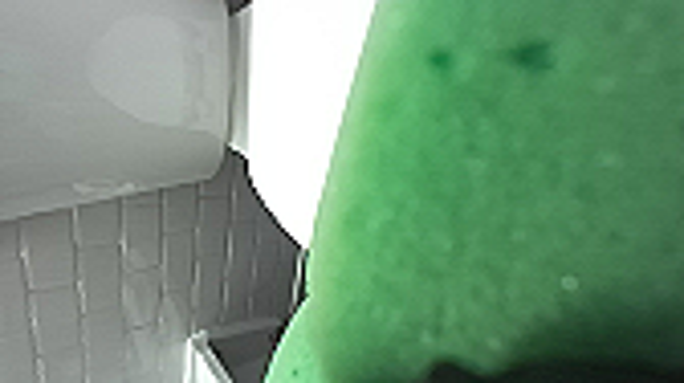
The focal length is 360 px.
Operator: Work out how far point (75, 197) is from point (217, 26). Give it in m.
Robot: Just about 0.328 metres.
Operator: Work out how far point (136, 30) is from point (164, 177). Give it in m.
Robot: Just about 0.219 metres.
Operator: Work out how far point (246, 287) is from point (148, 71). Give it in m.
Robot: Just about 0.667 metres.
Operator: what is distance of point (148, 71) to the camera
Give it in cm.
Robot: It's 49.8 centimetres away.
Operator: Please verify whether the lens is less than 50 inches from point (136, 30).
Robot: Yes.
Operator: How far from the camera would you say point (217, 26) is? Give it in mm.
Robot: About 540 millimetres from the camera.
